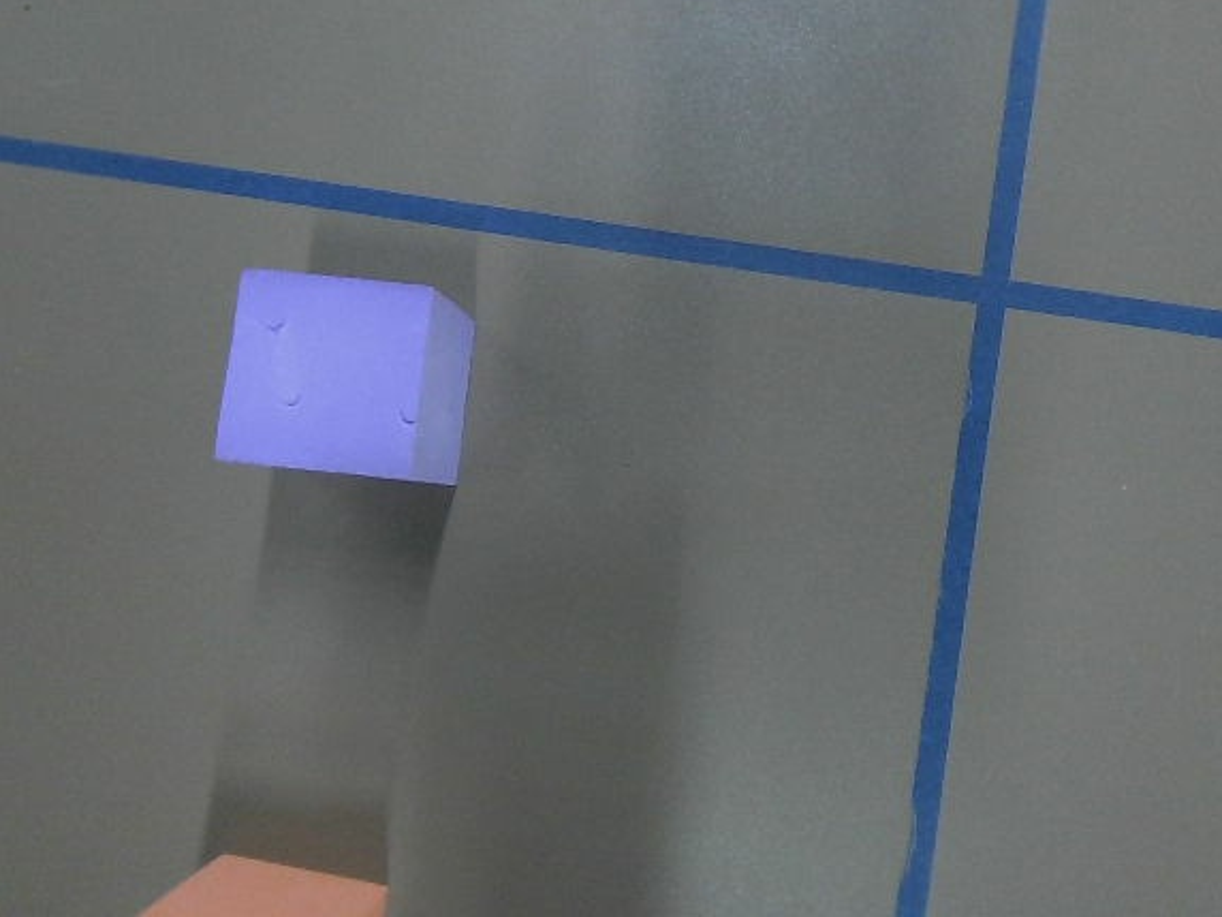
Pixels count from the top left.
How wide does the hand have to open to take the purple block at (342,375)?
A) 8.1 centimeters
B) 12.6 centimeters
A
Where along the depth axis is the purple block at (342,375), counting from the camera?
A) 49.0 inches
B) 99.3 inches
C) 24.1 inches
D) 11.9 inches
D
